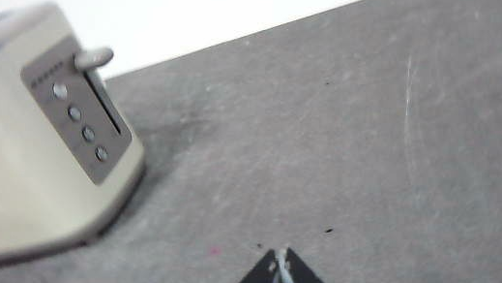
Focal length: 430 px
(1) If this photo were printed on thin paper, held up to a light and viewed from the back, on which side would the toaster be: left or right?
Solution: right
(2) To extend this photo's scene beyond the gripper, continuing away from the toaster, should I add canvas on the right or left edge?
Solution: right
